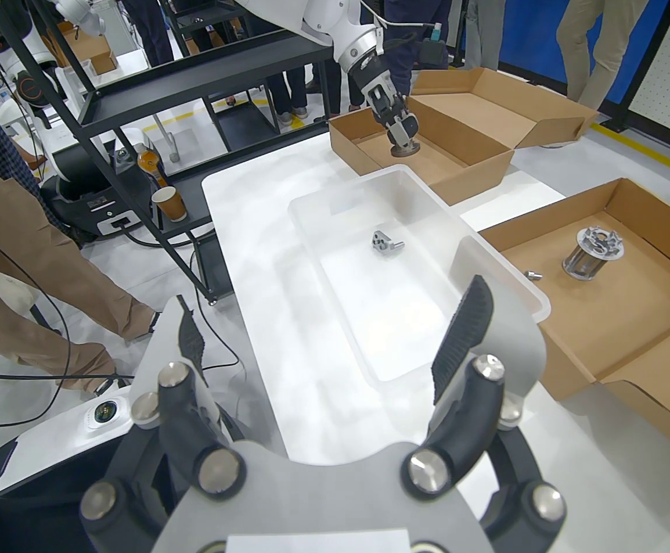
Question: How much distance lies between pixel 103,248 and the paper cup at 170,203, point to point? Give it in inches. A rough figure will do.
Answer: around 41 inches

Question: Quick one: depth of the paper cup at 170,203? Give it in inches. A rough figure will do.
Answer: around 34 inches

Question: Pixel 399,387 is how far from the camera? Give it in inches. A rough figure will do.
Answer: around 13 inches

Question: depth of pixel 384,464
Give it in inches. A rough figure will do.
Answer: around 2 inches

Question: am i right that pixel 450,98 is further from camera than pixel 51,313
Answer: no

